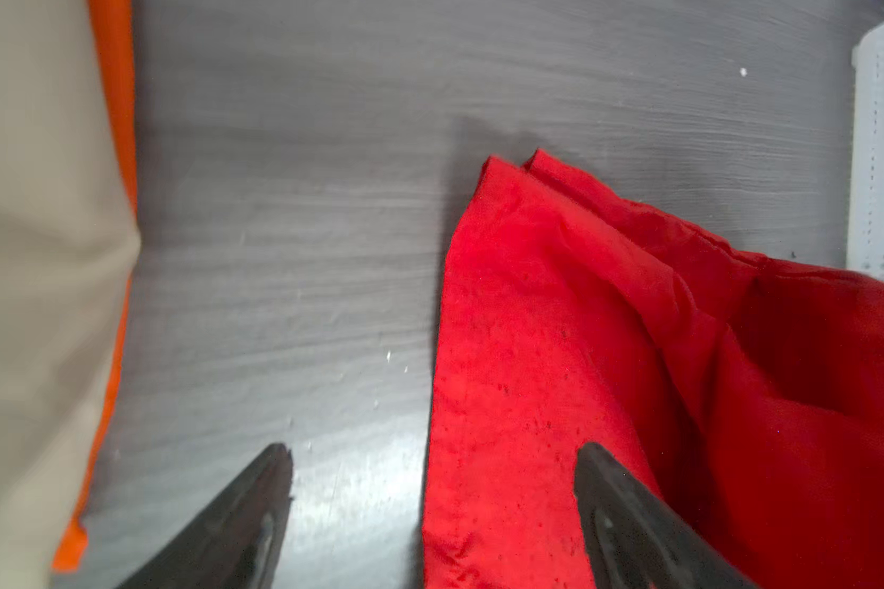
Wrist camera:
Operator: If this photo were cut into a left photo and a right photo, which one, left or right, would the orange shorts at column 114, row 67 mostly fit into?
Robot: left
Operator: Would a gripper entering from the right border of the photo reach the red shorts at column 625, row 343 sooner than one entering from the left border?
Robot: yes
